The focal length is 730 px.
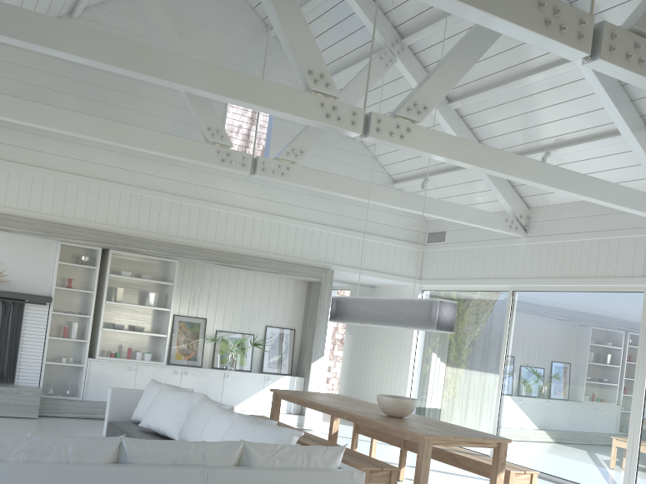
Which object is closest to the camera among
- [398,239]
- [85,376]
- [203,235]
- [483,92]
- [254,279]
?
[483,92]

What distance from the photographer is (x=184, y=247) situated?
997 centimetres

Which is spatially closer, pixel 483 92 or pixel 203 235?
pixel 483 92

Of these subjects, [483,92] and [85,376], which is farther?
[85,376]

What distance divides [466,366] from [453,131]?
3.45 metres

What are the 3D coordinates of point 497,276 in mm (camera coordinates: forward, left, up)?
(10307, -2437, -483)

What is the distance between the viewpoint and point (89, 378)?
9403 mm

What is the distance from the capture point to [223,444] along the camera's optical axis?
4346 mm

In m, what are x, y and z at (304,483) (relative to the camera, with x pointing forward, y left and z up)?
(4.47, 0.11, -1.51)

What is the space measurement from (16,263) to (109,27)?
10.7 feet

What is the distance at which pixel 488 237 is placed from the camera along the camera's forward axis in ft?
34.8

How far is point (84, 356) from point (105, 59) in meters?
5.38

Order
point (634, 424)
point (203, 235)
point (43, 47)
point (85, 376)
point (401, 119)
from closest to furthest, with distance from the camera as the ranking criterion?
point (43, 47) → point (401, 119) → point (634, 424) → point (85, 376) → point (203, 235)

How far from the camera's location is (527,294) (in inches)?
385

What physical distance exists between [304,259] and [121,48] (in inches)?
239

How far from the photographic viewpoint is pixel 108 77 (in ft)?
31.8

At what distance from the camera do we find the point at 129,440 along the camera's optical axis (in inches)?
161

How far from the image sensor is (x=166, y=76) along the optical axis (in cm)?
530

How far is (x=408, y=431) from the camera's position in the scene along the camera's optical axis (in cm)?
582

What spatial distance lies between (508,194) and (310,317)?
3.40 m

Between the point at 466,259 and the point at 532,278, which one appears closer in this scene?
the point at 532,278

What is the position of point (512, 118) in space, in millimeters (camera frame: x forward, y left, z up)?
(8944, -2249, 1453)

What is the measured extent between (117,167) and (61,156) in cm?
70
